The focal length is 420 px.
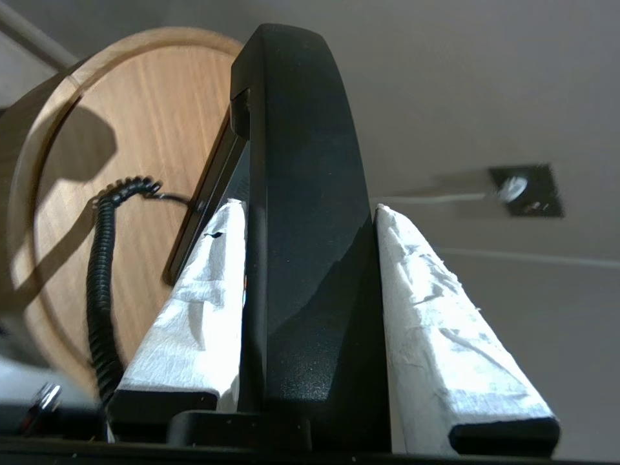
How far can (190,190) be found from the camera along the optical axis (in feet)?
1.37

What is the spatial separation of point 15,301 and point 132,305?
0.10 metres

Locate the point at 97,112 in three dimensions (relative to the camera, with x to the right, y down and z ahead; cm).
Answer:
(-17.9, -10.1, 33.8)

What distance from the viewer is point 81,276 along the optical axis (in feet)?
1.11

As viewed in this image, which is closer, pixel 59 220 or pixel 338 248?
pixel 338 248

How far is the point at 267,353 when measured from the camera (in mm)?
89

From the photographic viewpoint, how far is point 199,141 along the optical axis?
423 mm

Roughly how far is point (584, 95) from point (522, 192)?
10.29 inches

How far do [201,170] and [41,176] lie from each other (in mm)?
157

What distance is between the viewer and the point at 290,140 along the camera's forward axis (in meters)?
0.12

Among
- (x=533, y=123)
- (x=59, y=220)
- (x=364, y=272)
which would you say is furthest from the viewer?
(x=533, y=123)

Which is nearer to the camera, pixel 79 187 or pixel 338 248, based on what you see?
pixel 338 248

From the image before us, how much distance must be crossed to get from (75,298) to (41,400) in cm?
38.8

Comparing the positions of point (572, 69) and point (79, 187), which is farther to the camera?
point (572, 69)

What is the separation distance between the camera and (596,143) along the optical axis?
0.60 metres

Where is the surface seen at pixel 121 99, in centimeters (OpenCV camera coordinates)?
(-16.5, -11.7, 35.4)

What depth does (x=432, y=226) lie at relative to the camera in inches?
40.80

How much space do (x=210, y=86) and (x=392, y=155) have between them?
1.457 feet

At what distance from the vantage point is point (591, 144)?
0.61 metres

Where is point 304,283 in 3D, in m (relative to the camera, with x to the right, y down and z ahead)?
(-0.002, 0.012, 0.100)

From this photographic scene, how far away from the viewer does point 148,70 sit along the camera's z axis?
0.37 metres

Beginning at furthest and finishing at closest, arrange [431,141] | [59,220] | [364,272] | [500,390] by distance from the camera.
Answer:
1. [431,141]
2. [59,220]
3. [364,272]
4. [500,390]

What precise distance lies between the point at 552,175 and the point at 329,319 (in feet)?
2.36
